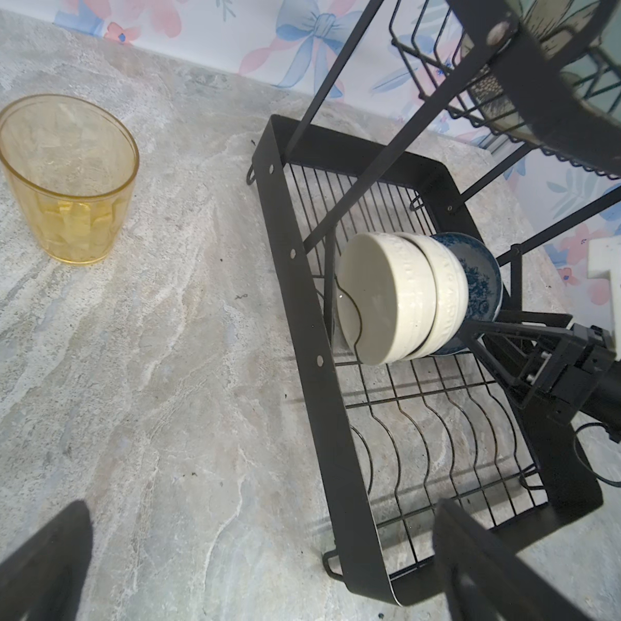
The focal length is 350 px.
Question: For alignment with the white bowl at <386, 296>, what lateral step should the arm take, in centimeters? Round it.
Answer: 11 cm to the right to line up with the white bowl at <386, 296>.

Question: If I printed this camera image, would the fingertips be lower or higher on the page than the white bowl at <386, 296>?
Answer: In the camera image, the fingertips appear lower than the white bowl at <386, 296>.

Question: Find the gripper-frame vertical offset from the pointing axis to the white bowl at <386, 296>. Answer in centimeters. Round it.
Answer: The TCP, moving up or down in the gripper's own frame to center on the white bowl at <386, 296>, needs to go 3 cm down.

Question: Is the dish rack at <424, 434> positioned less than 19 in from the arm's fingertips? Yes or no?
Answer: Yes

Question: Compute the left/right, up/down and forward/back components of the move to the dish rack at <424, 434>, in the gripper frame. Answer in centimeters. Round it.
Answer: The fingertips will meet the dish rack at <424, 434> after a gripper-frame move of 17 cm to the right, 18 cm down and 21 cm forward.

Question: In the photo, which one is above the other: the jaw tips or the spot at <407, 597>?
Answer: In the photo, the jaw tips are above the spot at <407, 597>.

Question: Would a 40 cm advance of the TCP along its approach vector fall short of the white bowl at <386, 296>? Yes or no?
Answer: No

